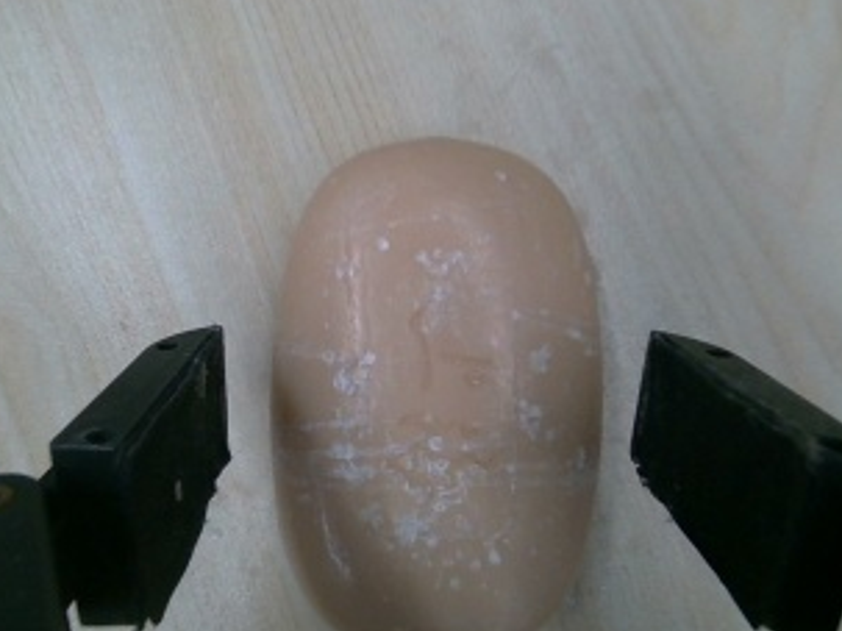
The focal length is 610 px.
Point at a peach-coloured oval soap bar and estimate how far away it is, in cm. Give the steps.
Position in the image: (434, 407)
Endpoints: (273, 394), (598, 394)
Apparent size = 598 − 273 = 325 px
Physical size ≈ 5.5 cm
Depth = focal length × physical size ÷ apparent size = 610 × 5.5 ÷ 325 = 10.3 cm
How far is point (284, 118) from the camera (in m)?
0.12
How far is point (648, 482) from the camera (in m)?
0.09
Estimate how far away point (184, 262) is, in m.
0.12
